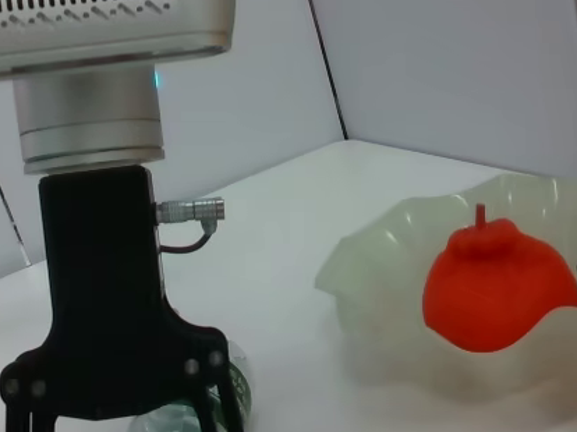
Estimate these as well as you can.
How far does the camera sit from the surface at (563, 194)?
1) 90 centimetres
2) 58 centimetres
3) 38 centimetres
Answer: 2)
Work out how much farther the surface at (377, 180) lies from the camera than the surface at (85, 275) does.
1) 13 centimetres
2) 117 centimetres
3) 56 centimetres
4) 27 centimetres
Answer: 3)
Depth to the surface at (155, 388), please.
1) 15 centimetres
2) 32 centimetres
Answer: 2)
